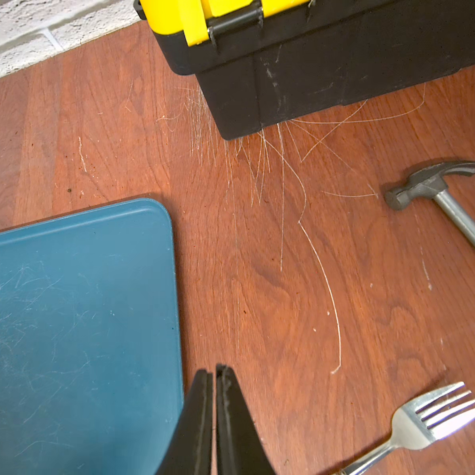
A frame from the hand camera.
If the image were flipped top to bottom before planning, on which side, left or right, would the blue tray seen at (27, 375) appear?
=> left
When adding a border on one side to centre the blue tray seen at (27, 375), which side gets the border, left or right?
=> left
